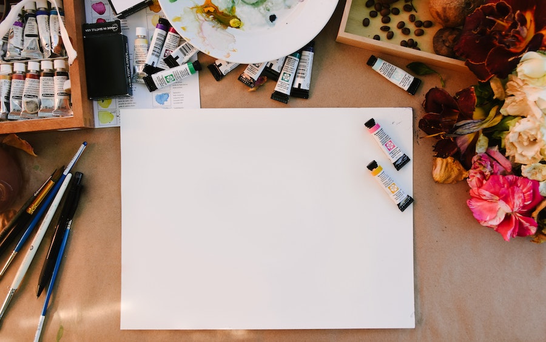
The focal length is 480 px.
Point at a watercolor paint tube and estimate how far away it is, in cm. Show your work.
Position in the image: (304, 72)
Opposite edges: (298, 96), (311, 41)
Apparent size = √((311 - 298)² + (96 - 41)²) = 57 px
Actual size ≈ 6.4 cm
Depth = focal length × actual size / apparent size = 480 × 6.4 / 57 = 53.9 cm
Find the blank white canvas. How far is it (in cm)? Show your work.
Position in the image: (264, 220)
Opposite edges: (123, 212), (412, 227)
Apparent size = √((412 - 123)² + (227 - 212)²) = 289 px
Actual size ≈ 32.7 cm
Depth = focal length × actual size / apparent size = 480 × 32.7 / 289 = 54.3 cm
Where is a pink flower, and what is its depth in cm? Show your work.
Position in the image: (487, 166)
Opposite edges: (466, 180), (504, 156)
Apparent size = √((504 - 466)² + (180 - 156)²) = 45 px
Actual size ≈ 4.6 cm
Depth = focal length × actual size / apparent size = 480 × 4.6 / 45 = 49.1 cm
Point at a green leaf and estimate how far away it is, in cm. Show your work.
Position in the image: (424, 70)
Opposite edges: (409, 63), (444, 81)
Apparent size = √((444 - 409)² + (81 - 63)²) = 39 px
Actual size ≈ 4.4 cm
Depth = focal length × actual size / apparent size = 480 × 4.4 / 39 = 54.2 cm
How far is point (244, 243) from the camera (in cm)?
54.5
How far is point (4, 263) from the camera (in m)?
0.548
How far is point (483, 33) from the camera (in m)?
0.465
